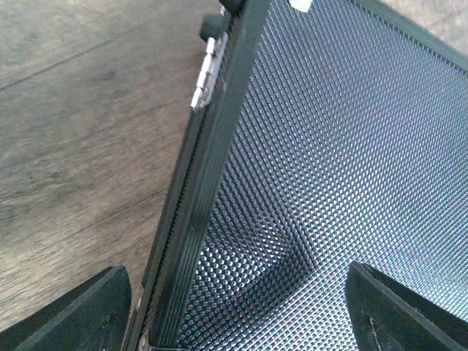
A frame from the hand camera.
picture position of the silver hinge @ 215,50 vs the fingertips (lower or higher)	Higher.
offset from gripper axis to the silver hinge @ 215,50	Left 0.010 meters, up 0.070 meters.
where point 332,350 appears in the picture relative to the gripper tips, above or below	Below.
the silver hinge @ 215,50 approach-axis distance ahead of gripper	0.058 meters.
